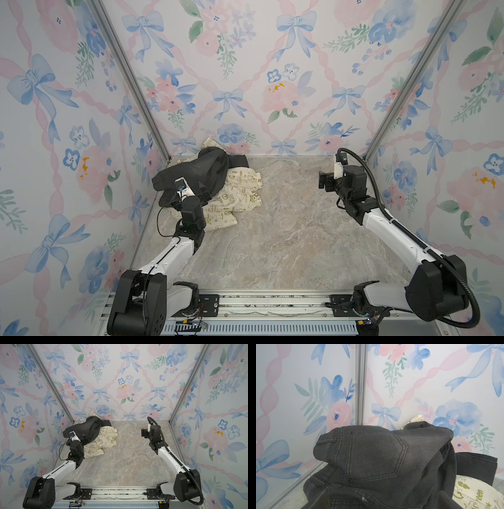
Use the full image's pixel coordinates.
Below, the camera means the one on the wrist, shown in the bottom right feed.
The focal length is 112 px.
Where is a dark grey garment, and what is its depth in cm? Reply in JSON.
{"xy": [376, 454], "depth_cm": 24.1}
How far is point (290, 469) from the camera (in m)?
0.32
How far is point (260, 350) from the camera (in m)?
0.20
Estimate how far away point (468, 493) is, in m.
0.27
